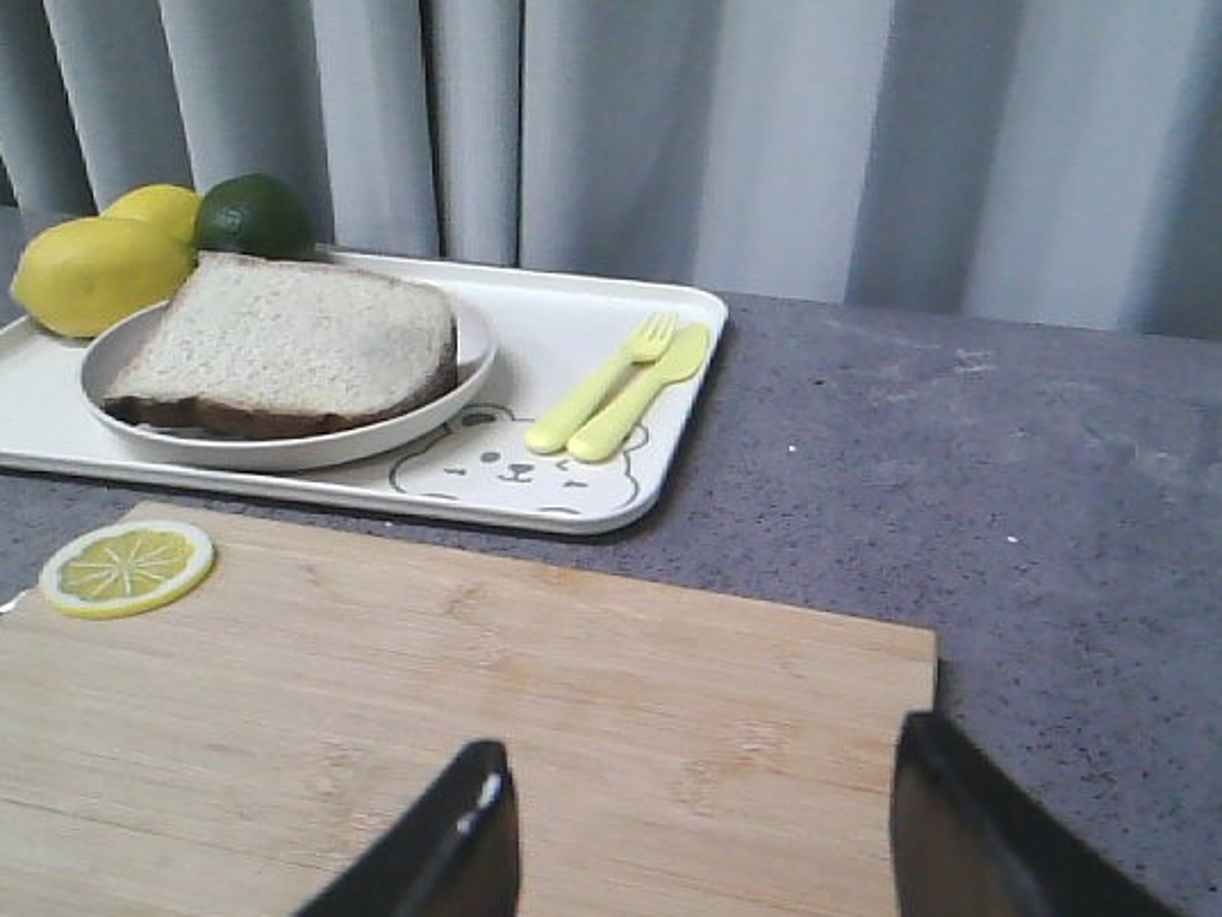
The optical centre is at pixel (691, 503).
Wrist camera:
What would the coordinates of the bread be in the camera's reference frame (x right, y down, z forward), in centimetres?
=> -19.1, -7.1, 51.3
